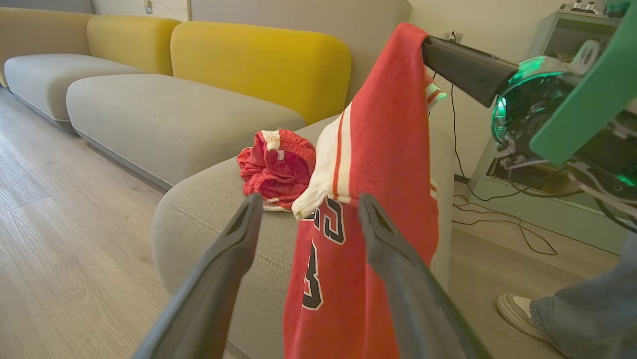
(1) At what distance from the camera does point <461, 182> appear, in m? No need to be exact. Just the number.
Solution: 1.42
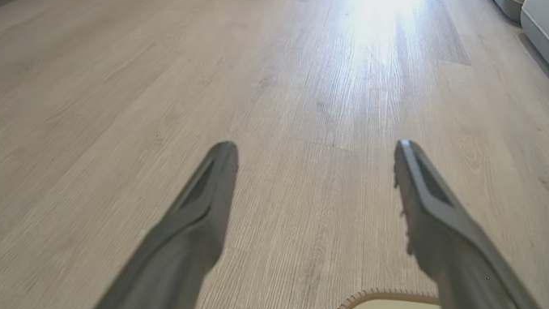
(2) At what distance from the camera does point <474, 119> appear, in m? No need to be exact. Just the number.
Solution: 1.05
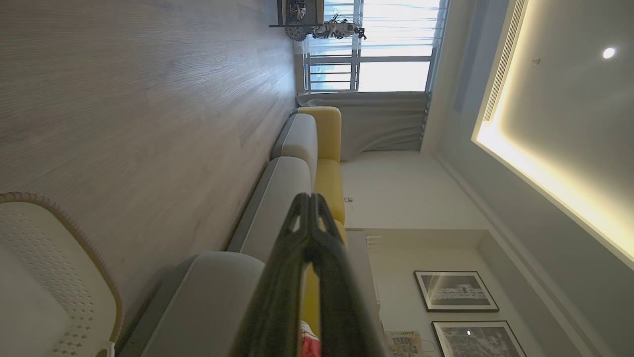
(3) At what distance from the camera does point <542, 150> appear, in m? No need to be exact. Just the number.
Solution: 2.50
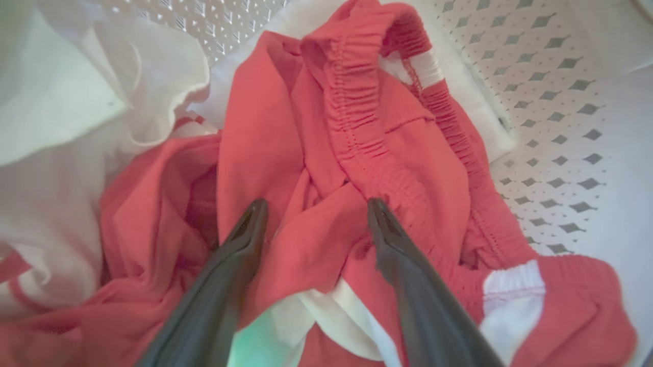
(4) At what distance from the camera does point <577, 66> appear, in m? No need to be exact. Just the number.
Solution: 0.12
